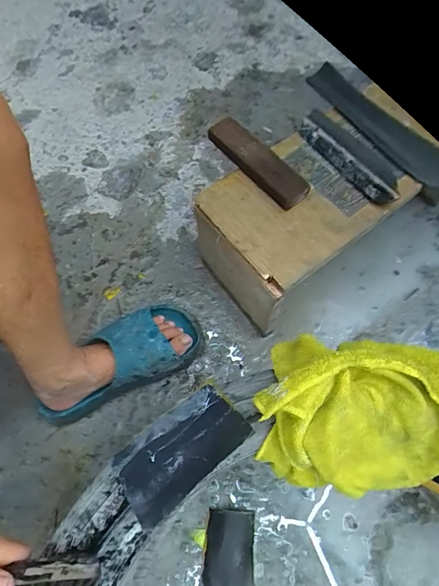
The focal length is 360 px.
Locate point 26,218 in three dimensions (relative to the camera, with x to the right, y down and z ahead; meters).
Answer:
(-0.166, -0.064, 0.313)

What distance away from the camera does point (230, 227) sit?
46.0 cm

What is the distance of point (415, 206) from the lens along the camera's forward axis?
2.159ft

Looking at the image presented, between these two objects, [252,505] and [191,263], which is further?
[191,263]

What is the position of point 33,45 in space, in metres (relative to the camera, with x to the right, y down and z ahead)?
(-0.459, -0.612, 0.897)

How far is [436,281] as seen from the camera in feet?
1.997

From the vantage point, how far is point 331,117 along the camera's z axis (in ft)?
1.650

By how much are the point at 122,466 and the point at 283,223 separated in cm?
32.4

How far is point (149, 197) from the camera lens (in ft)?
2.351

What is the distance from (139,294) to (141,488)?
0.374m

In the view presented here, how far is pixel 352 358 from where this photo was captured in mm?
290

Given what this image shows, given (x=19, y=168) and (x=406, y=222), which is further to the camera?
(x=406, y=222)

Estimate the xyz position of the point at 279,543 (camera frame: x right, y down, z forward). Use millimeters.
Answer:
(79, 331, 479)

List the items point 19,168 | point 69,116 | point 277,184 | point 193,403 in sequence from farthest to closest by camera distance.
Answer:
point 69,116
point 277,184
point 193,403
point 19,168

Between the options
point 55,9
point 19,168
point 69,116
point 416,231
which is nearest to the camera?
point 19,168

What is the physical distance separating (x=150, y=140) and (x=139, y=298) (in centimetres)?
36.2

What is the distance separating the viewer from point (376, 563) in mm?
460

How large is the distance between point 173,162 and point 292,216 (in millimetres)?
375

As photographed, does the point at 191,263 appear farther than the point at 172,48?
No

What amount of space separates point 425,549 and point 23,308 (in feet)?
1.845

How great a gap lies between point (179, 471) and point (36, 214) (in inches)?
10.03

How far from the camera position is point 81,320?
0.622 metres

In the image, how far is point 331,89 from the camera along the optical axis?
557 mm
